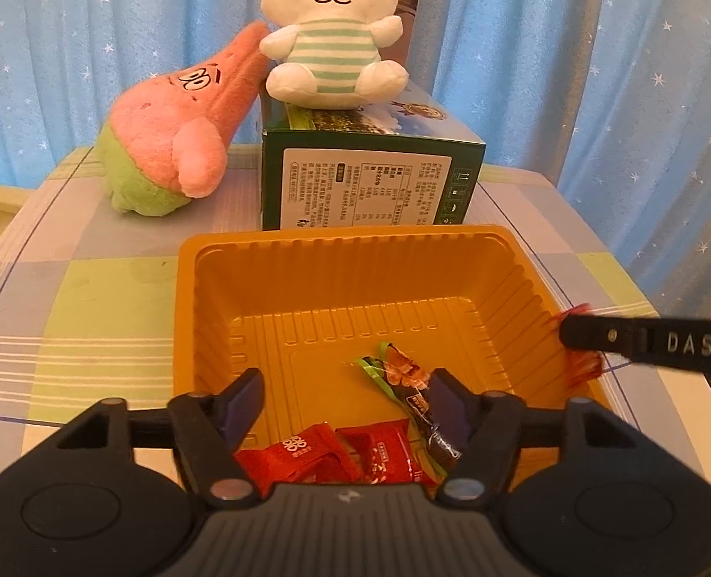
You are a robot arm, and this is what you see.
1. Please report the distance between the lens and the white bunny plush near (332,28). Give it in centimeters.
27 cm
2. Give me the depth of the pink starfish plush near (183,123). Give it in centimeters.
33 cm
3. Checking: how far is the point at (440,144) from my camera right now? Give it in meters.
0.32 m
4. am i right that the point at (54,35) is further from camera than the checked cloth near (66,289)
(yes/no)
yes
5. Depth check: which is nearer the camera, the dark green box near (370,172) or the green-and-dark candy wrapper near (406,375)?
the green-and-dark candy wrapper
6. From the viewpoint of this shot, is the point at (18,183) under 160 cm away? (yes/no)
yes
